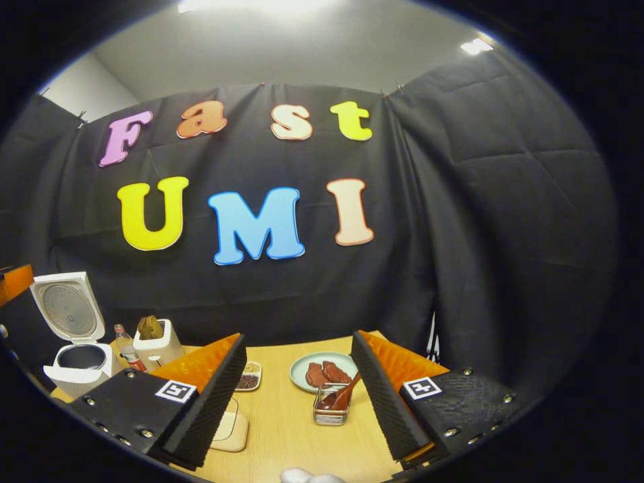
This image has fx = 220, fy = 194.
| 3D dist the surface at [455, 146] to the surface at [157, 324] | 1267 mm |
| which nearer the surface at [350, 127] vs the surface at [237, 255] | the surface at [237, 255] |
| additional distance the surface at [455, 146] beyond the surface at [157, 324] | 229 mm |
